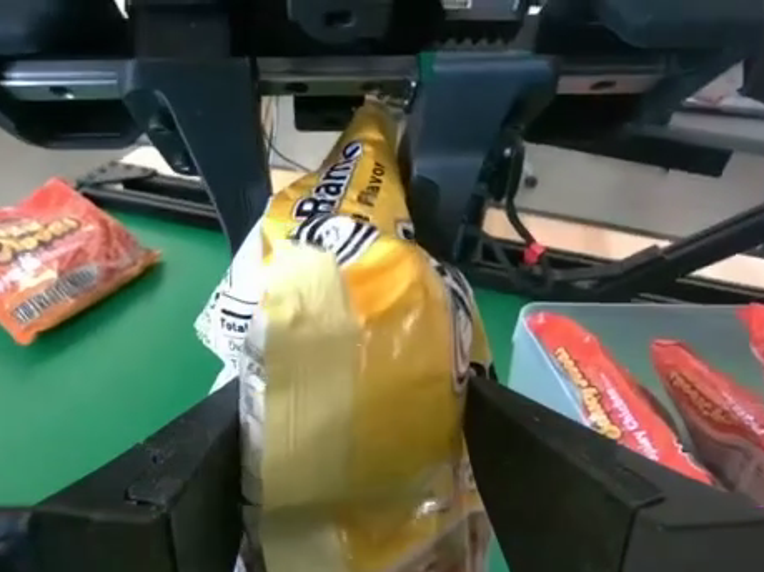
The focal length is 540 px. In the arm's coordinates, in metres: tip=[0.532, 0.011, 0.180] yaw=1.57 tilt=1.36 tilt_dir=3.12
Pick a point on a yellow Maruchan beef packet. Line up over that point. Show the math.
Yellow Maruchan beef packet: pixel (367, 341)
Where the gripper would land: (363, 398)
Error right in the image ~ -0.005 m
Error up in the image ~ -0.017 m, after correcting for the viewing angle (in raw pixels, the point is above the landing spot)
Image right, in the arm's axes = (cos(yaw), sin(yaw)) = (cos(1.57), sin(1.57)) = (0.001, 1.000)
Image up, in the arm's axes = (-sin(yaw), cos(yaw)) = (-1.000, 0.001)
Move = error right * image right + error up * image up = -0.005 * (0.001, 1.000) + (-0.017) * (-1.000, 0.001) = (0.017, -0.005) m
New position = tip + move = (0.532, 0.011) + (0.017, -0.005) = (0.549, 0.006) m
Distance to move = sqrt(0.017**2 + (-0.005)**2) = 0.018 m
Lined up before moving (within 0.02 m)? 0.018 < 0.02, so yes
